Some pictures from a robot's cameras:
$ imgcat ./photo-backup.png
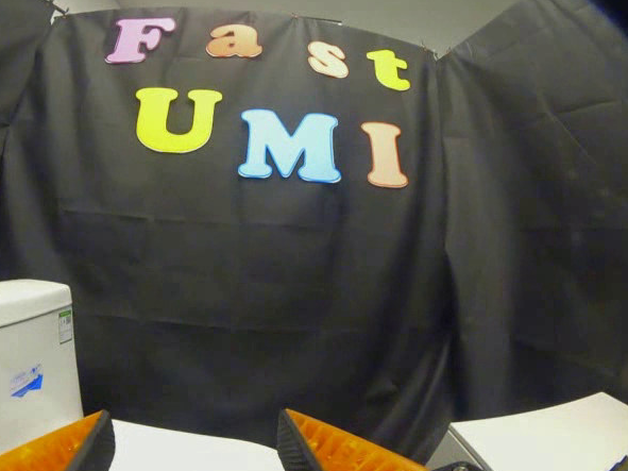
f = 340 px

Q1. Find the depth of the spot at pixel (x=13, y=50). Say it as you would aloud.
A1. Seven hundred ninety-five millimetres.

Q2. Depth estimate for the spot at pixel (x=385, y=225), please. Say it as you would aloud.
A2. One thousand two hundred ninety-seven millimetres.

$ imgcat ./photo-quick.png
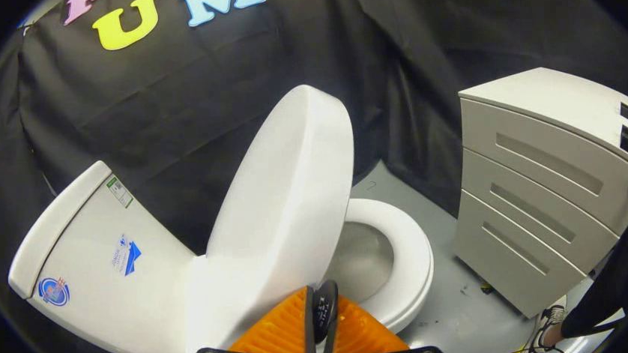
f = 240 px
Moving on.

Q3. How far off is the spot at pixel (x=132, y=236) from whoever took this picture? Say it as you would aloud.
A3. Three hundred thirty-seven millimetres.

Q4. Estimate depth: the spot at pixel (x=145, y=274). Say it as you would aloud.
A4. Three hundred nine millimetres.

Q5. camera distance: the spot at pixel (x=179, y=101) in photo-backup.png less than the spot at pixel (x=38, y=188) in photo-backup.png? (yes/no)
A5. No.

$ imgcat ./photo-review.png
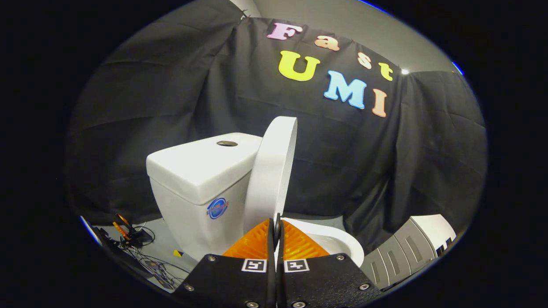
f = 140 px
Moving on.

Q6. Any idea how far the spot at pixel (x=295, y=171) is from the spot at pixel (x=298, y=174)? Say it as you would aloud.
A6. Thirty-three millimetres.

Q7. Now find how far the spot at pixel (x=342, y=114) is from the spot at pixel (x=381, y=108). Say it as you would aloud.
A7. Four hundred sixty millimetres.

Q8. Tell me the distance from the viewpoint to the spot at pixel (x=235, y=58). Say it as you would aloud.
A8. Eight hundred seventy-nine millimetres.

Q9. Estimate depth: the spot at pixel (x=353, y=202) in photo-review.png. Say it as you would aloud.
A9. One thousand two hundred thirty-six millimetres.

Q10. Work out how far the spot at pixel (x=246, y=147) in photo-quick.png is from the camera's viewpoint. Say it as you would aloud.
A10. One thousand one hundred three millimetres.

